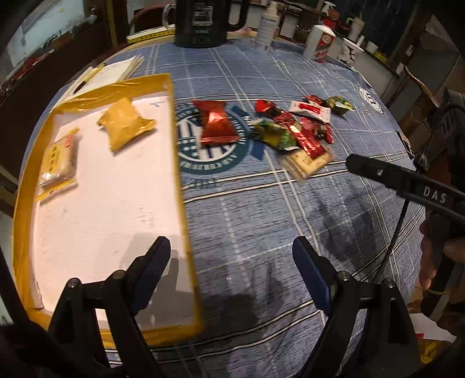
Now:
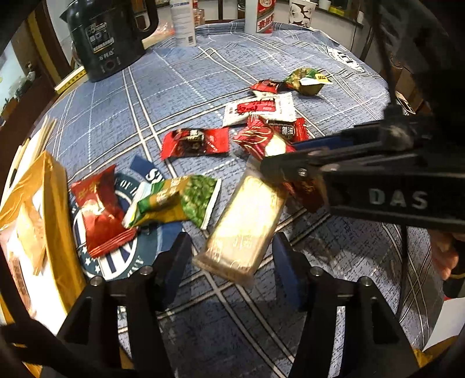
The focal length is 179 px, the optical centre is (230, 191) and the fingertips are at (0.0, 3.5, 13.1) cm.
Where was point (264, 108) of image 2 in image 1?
[314, 110]
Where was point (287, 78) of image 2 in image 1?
[327, 99]
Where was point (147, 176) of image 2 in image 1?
[243, 118]
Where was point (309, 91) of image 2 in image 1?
[339, 112]
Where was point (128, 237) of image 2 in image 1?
[232, 140]
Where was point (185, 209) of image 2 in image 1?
[283, 137]
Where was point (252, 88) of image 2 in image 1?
[307, 98]
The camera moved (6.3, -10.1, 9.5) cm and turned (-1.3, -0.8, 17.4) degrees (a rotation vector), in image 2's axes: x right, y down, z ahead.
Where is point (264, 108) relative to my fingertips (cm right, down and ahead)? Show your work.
In image 1: (314, 110)
Lens distortion: too large to triangulate
Depth by eye: about 15.7 cm
Right of the camera: about 3.2 cm
Down from the camera: about -8.1 cm
From the fingertips = (right, down, depth) - fingertips = (3.2, -8.1, 15.7) - (0.0, 3.5, 13.1) = (3.2, -11.6, 2.6) cm
Between the fingers? no
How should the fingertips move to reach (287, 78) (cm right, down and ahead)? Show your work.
In image 1: (327, 99)
Lens distortion: too large to triangulate
Depth by eye: about 20.4 cm
Right of the camera: about 7.9 cm
Down from the camera: about -15.8 cm
From the fingertips = (right, down, depth) - fingertips = (7.9, -15.8, 20.4) - (0.0, 3.5, 13.1) = (7.9, -19.3, 7.3) cm
Between the fingers? no
